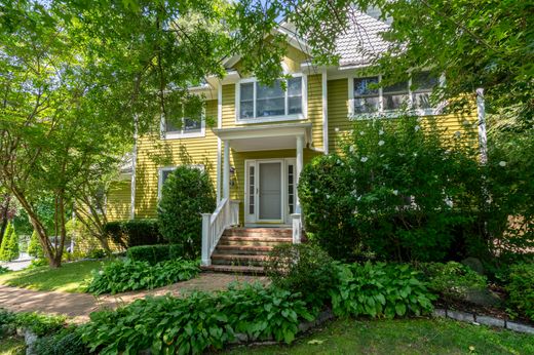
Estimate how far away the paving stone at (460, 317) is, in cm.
378.1
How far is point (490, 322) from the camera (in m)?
3.678
